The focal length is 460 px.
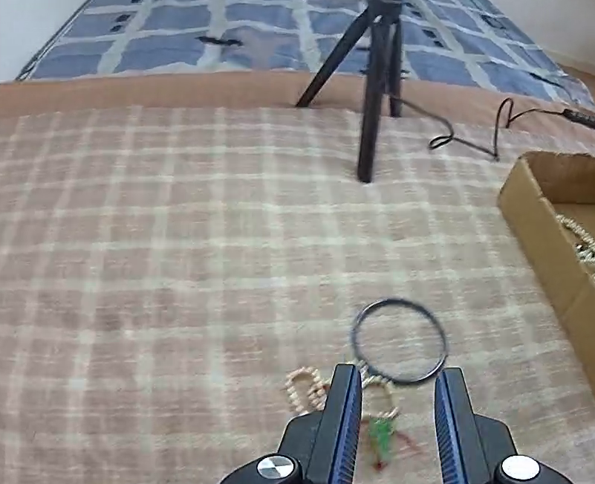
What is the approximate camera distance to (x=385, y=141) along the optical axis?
484 mm

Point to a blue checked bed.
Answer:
(275, 26)

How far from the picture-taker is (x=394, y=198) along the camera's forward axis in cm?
42.2

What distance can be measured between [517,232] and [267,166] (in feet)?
0.81

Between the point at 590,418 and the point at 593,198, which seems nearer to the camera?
the point at 590,418

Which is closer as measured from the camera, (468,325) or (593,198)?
(468,325)

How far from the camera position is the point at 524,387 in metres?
0.29

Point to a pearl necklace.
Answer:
[588,245]

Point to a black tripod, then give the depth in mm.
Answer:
[375,108], 422 mm

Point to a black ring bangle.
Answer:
[399,340]

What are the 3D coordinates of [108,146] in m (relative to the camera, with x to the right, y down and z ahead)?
(-0.195, -0.095, 0.431)

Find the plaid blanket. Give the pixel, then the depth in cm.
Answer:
(111, 271), 33.4 cm

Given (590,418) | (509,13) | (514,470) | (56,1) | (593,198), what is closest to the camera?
(514,470)

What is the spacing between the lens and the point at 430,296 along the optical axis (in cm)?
34.7

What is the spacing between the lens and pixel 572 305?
0.32m

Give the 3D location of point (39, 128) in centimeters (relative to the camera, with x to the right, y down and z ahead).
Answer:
(-29.4, -12.5, 44.3)

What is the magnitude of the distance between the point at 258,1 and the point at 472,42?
16.77 inches

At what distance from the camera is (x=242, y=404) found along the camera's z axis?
0.907ft

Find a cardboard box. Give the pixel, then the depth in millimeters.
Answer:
[557, 271], 336 millimeters

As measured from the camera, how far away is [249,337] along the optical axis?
12.20 inches

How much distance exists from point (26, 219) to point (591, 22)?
2.12 metres

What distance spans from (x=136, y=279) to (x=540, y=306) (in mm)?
329

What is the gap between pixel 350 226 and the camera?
0.39 meters
